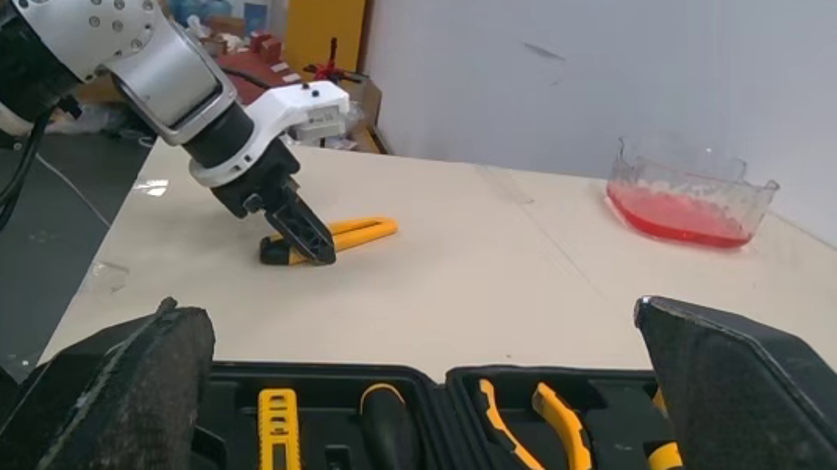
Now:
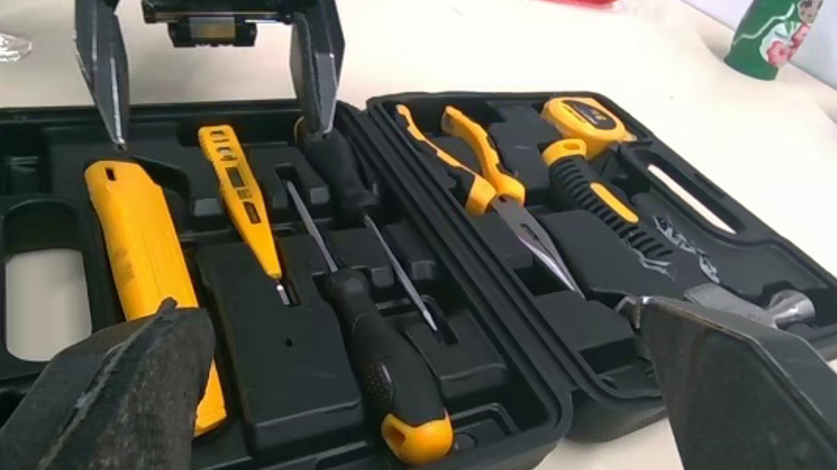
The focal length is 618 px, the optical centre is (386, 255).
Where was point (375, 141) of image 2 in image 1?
[445, 426]
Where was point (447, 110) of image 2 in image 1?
[539, 387]
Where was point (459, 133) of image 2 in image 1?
[550, 419]
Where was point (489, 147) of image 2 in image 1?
[582, 445]
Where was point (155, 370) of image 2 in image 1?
on the gripper
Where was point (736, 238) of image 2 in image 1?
out of view
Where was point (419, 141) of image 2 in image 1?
[497, 430]
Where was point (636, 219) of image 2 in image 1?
out of view
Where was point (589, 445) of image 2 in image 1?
out of view
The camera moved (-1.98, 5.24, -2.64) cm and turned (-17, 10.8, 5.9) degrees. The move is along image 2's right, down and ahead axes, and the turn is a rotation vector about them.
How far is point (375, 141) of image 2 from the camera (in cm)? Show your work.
Same point in image 1: (445, 426)
Lens distortion: small
With the camera's turn undone = (445, 426) rotated by (17, -10.8, -5.9) degrees = (335, 237)
Shift in y = 237 - 141 = 96 px
Pixels from centre = 237 - 255 = -18 px
Depth = (focal length * move down - pixels from centre * move ahead) / shift = (618 * 5.24 - (-18) * (-2.64)) / 96 = (3238.32 - 47.52) / 96 = 3190.8 / 96 = 33.2 cm
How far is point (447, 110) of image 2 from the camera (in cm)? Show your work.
Same point in image 1: (539, 387)
Lens distortion: small
With the camera's turn undone = (539, 387) rotated by (17, -10.8, -5.9) degrees = (420, 190)
Shift in y = 190 - 110 = 80 px
Pixels from centre = 190 - 255 = -65 px
Depth = (focal length * move down - pixels from centre * move ahead) / shift = (618 * 5.24 - (-65) * (-2.64)) / 80 = (3238.32 - 171.6) / 80 = 3066.72 / 80 = 38.3 cm
